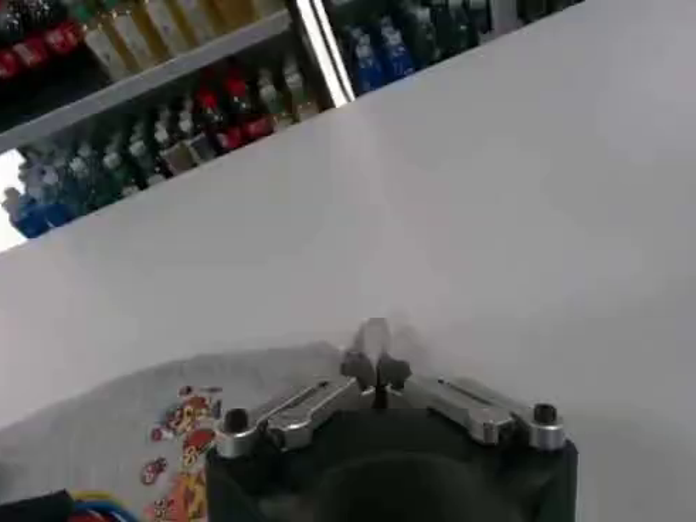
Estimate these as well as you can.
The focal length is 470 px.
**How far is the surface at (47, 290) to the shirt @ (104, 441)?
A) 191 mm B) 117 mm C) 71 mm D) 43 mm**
A

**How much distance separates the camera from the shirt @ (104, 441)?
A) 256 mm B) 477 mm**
A

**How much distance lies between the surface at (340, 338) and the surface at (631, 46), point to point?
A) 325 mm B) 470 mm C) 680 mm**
A

